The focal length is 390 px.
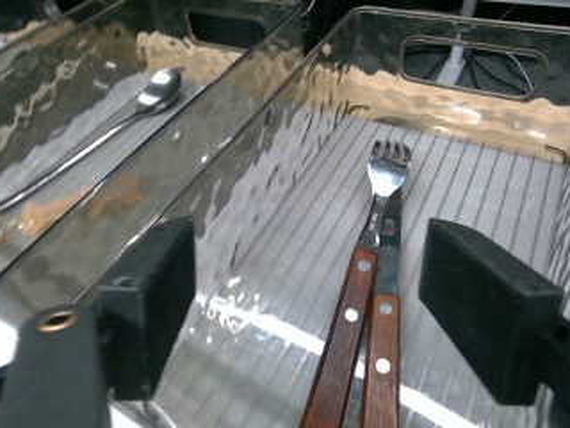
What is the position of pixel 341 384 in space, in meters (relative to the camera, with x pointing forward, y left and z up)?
(0.161, -0.023, -0.071)

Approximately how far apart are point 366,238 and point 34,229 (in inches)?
8.40

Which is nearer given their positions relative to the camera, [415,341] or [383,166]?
[415,341]

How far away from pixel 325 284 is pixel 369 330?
39 millimetres

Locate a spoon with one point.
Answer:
[162,90]

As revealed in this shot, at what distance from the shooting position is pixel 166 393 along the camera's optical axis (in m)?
0.181

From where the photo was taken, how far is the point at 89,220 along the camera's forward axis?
0.167 meters

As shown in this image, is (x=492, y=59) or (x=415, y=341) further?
(x=492, y=59)

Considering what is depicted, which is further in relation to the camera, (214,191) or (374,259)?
(374,259)

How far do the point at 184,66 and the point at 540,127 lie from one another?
0.965 feet

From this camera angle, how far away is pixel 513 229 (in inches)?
8.63

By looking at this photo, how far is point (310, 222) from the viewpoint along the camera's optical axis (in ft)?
0.778

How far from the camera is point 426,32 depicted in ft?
0.803

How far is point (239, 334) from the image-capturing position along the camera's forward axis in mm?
196

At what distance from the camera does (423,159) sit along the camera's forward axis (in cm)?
26.2

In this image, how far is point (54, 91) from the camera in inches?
12.29

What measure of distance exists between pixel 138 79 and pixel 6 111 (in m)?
0.114

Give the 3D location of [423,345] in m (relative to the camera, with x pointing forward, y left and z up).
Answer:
(0.183, -0.064, -0.061)
